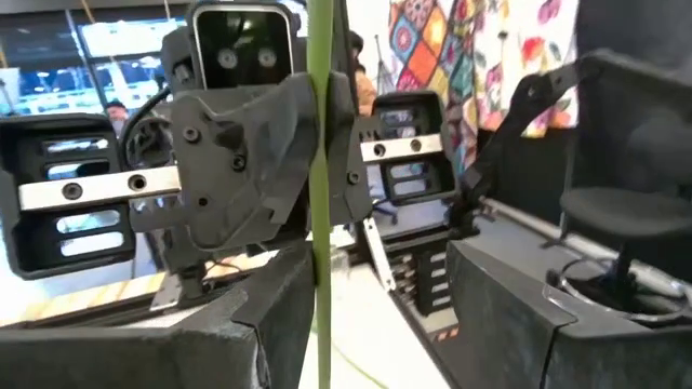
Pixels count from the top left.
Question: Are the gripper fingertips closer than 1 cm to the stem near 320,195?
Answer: no

